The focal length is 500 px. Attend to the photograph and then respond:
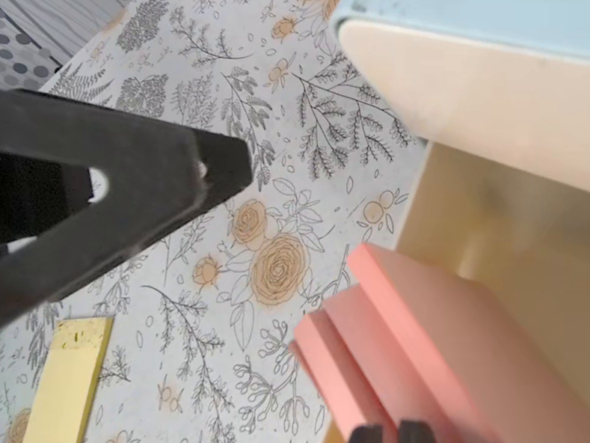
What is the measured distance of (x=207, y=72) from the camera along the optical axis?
0.409 metres

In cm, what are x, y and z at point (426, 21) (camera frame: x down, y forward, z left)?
(-3.3, 8.4, -2.3)

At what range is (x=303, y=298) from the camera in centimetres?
28.6

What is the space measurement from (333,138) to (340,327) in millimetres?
208

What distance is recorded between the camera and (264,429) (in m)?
0.276

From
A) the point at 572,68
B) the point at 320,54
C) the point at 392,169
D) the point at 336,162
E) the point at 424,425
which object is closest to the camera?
the point at 572,68

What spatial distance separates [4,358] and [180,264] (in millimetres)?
168

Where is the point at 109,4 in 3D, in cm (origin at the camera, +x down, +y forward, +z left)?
(-23.0, 59.4, 20.3)

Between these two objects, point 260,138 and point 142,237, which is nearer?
point 142,237

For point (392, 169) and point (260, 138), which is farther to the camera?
point (260, 138)

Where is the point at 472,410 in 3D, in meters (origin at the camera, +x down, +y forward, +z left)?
(0.032, 0.092, -0.033)

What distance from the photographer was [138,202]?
0.103 metres

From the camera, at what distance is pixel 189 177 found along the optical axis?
104mm

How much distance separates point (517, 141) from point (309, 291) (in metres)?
0.195

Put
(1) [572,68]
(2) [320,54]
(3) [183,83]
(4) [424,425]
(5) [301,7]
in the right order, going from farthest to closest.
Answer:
1. (3) [183,83]
2. (5) [301,7]
3. (2) [320,54]
4. (4) [424,425]
5. (1) [572,68]

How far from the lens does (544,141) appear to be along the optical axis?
0.095 meters

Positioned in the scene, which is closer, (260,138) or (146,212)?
(146,212)

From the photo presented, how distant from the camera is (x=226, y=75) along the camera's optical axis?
1.288 ft

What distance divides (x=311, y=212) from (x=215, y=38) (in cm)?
19.1

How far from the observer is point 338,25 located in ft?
0.331

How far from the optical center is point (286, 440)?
266mm

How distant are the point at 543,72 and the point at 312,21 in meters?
0.307

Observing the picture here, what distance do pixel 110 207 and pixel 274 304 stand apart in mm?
200
